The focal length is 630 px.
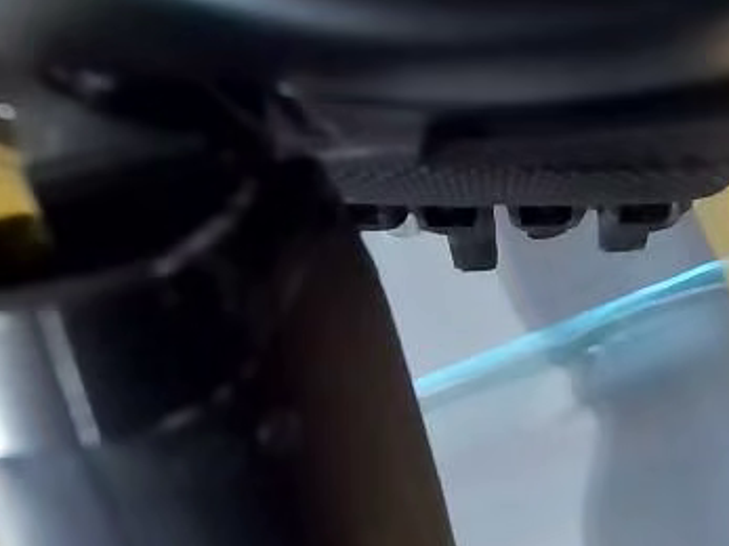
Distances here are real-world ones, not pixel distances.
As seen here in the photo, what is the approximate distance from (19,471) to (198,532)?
0.046 feet

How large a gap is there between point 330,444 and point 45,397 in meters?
0.022

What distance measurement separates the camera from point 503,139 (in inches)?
2.60

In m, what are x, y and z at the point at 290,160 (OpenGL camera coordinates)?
(-0.007, 0.010, -0.064)

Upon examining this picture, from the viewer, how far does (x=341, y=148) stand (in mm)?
68

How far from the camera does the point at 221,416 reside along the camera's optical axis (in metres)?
0.050

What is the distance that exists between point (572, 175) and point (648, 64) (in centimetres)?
2.2

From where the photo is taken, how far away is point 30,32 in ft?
0.198

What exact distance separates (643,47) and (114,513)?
5.7 centimetres

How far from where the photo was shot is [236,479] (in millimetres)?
51

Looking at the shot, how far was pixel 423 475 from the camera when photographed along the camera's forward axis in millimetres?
72

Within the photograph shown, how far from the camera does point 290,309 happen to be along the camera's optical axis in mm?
56

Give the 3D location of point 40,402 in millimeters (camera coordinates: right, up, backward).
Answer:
(-23, -10, -49)

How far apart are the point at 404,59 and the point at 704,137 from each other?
1.25 inches

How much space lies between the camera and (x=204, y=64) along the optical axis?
0.059 m

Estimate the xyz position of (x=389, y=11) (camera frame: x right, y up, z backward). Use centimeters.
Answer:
(0.2, 2.1, -5.4)

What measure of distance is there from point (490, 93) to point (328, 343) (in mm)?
27

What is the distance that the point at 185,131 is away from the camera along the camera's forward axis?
60mm
